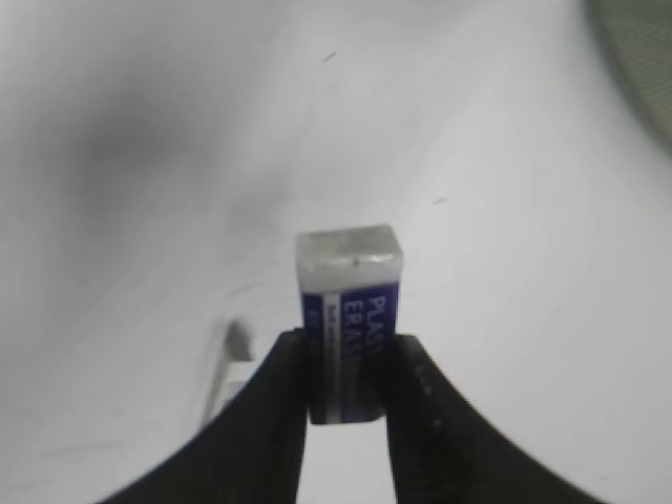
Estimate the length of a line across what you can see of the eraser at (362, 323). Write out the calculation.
Physical size ≈ 1.9 cm
Endpoints: (306, 329), (395, 321)
Size in the image = √((395 − 306)² + (329 − 321)²) = 89 px
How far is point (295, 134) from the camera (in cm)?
20.5
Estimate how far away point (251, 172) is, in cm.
20.3
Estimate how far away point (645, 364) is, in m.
0.402
